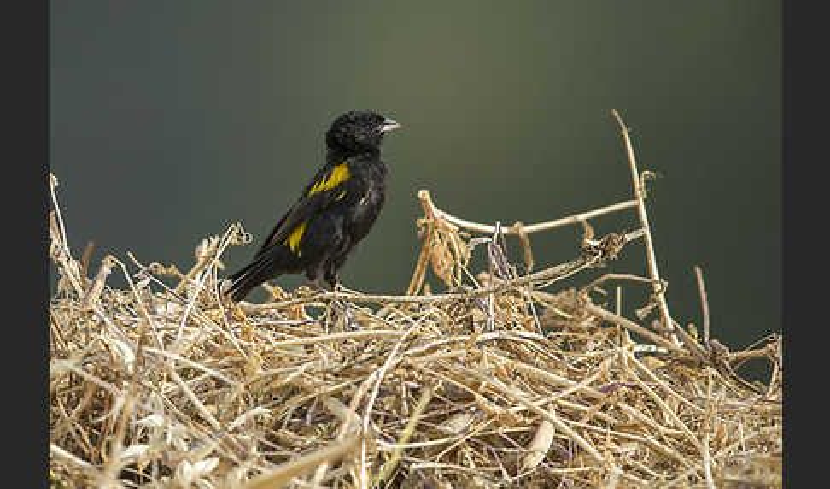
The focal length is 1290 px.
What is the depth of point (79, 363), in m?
0.65
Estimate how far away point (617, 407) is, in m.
0.70
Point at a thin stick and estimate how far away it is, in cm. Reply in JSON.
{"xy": [444, 298], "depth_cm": 72.9}
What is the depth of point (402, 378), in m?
0.67
